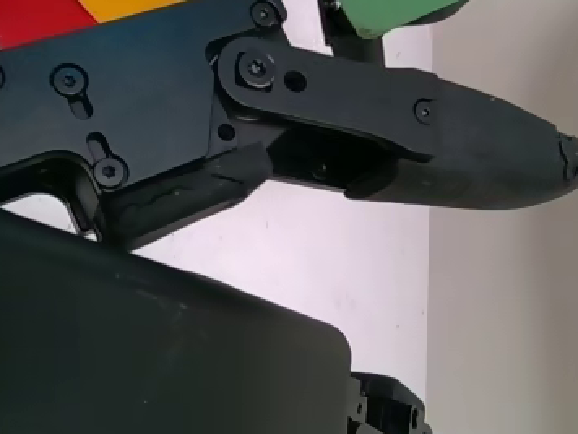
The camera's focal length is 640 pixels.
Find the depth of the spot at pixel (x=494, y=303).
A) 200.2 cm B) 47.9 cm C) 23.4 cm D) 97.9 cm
D)
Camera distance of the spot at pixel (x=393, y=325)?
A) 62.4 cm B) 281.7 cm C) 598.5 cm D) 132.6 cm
A)
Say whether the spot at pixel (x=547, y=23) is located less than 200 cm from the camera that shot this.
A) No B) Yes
B)
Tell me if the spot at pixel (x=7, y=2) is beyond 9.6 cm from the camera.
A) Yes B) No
A)
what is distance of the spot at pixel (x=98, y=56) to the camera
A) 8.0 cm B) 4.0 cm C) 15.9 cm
A)
